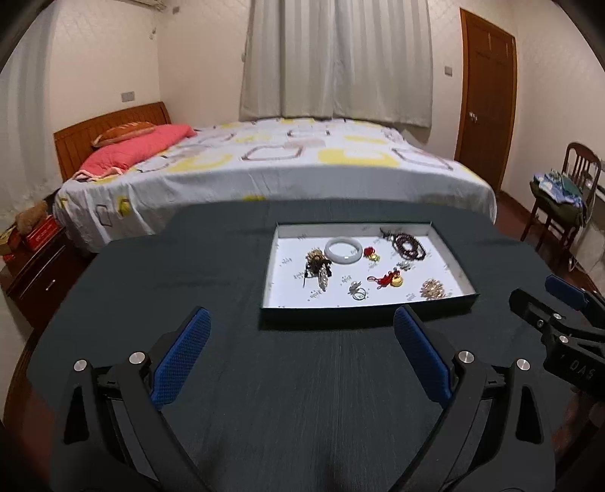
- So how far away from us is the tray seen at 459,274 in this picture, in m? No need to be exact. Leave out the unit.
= 0.34
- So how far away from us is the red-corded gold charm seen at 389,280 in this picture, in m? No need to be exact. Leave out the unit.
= 0.35
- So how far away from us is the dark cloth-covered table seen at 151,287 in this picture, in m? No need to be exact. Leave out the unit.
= 0.35
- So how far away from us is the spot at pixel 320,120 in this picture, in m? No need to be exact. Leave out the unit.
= 1.74
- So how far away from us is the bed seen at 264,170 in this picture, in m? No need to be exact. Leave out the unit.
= 0.66
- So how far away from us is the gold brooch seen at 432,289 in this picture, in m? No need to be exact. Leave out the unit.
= 0.33
